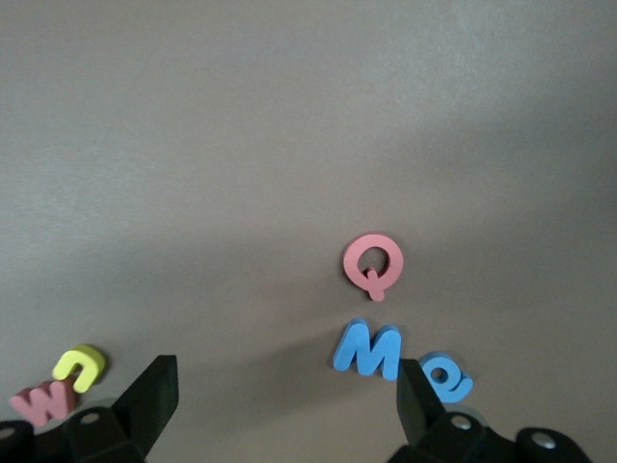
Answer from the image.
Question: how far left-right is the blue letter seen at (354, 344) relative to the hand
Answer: right: 3.5 cm

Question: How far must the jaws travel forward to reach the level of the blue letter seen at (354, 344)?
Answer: 5.0 cm

